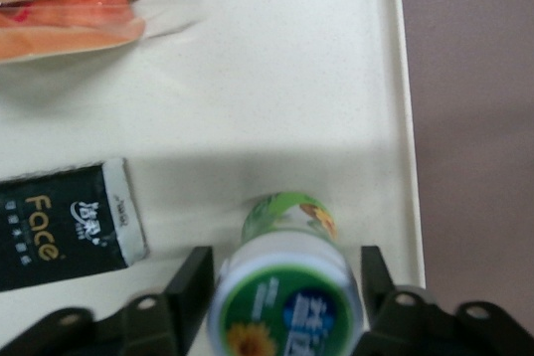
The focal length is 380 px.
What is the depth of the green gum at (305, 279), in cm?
13.1
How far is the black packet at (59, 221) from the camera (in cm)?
18.5
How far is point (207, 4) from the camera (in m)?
0.20
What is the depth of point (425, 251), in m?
0.22
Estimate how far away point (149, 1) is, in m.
0.19
